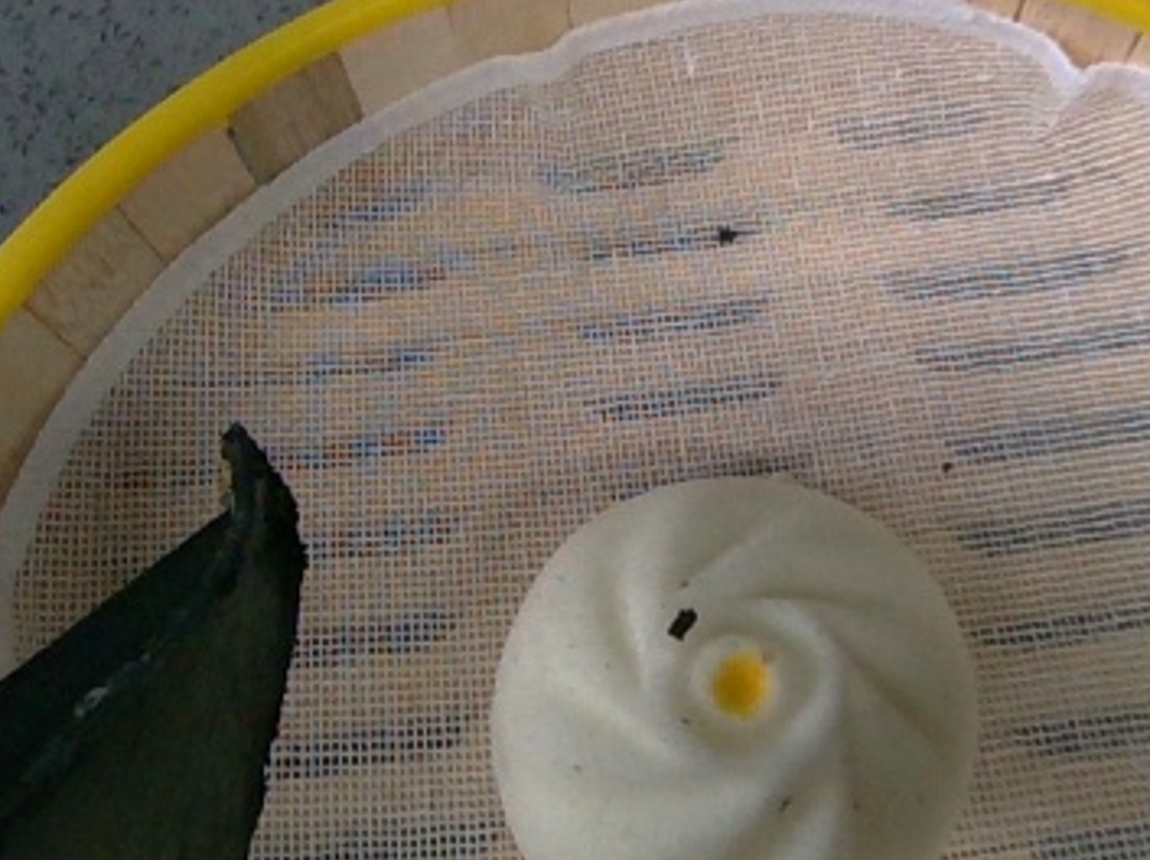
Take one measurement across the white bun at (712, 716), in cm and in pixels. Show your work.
Real size ≈ 5.4 cm
Opposite edges: (517, 619), (945, 833)
Apparent size = √((945 - 517)² + (833 - 619)²) = 479 px
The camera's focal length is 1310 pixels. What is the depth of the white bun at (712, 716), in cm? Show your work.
Distance from the camera = focal length · real size / apparent size = 1310 · 5.4 / 479 = 14.8 cm
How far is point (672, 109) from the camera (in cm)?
20.7
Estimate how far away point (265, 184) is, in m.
0.190
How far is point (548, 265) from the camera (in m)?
0.202
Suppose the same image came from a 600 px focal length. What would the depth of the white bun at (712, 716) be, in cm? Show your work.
Distance from the camera = focal length · real size / apparent size = 600 · 5.4 / 479 = 6.8 cm
